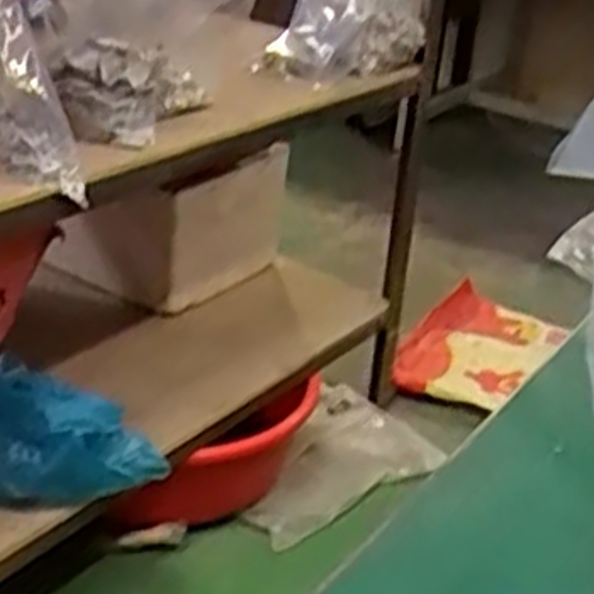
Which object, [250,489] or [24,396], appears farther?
[250,489]

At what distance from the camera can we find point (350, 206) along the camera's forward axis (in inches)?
99.83

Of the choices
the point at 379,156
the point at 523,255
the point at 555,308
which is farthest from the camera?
the point at 379,156

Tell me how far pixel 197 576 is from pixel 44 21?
71.8cm

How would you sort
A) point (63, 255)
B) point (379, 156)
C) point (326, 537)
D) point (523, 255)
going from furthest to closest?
point (379, 156) > point (523, 255) > point (63, 255) > point (326, 537)

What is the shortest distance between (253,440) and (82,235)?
0.404 meters

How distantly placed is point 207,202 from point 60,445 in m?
0.546

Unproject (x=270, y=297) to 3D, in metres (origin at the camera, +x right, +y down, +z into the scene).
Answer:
(-0.042, 0.001, 1.720)

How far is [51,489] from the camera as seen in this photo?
1139mm

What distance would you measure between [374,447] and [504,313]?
1.652 ft

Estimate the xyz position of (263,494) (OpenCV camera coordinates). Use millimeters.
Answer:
(-46, 273, 1513)

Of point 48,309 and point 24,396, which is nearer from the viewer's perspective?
point 24,396

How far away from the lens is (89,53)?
43.14 inches

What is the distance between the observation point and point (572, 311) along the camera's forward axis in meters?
2.049

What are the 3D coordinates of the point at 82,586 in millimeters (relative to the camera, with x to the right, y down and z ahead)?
(-266, 358, 1350)

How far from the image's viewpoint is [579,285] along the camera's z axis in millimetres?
2115

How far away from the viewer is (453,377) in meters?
1.892

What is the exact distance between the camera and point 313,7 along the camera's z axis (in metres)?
1.502

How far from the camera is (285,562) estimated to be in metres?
1.449

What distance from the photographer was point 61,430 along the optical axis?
113.4cm

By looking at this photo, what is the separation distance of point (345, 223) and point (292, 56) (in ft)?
3.452

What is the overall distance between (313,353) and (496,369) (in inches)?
16.90
